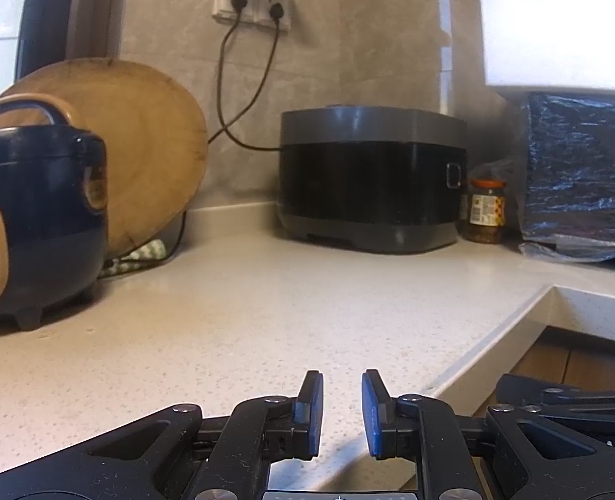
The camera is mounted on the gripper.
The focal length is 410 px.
Quick one: depth of point (530, 4)? I need it in centimetres.
=> 49.1 cm
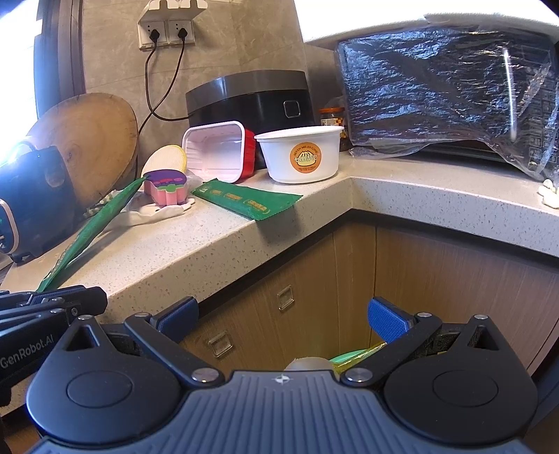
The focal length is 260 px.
Quick one: depth of point (295, 246)? I need it in centimetres.
=> 34.6 cm
